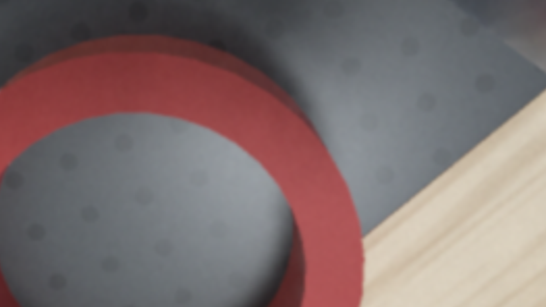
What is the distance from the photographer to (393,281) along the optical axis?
0.208 metres

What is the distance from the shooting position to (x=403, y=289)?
209 mm

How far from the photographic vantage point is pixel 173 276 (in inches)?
7.98

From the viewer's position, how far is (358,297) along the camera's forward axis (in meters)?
0.181

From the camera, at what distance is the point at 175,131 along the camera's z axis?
19.1 cm

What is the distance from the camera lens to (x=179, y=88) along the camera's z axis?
163 millimetres
